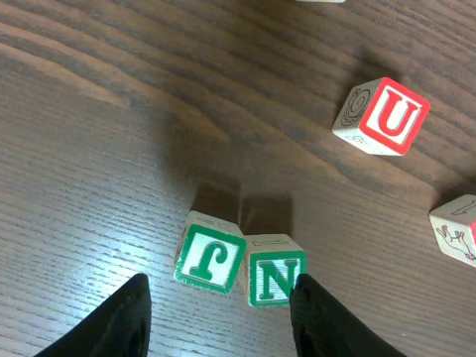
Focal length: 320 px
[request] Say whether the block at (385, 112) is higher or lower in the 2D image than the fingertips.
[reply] higher
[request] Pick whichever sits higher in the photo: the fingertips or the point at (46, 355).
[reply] the fingertips
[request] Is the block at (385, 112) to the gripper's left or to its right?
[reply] right
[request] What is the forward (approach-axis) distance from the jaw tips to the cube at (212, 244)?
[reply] roughly 56 mm
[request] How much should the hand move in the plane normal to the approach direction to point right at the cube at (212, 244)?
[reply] 2 mm left, 25 mm down
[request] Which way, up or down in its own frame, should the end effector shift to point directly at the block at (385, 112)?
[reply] up
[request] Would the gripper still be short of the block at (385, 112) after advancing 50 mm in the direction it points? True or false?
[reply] true
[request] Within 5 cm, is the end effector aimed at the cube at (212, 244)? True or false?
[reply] true
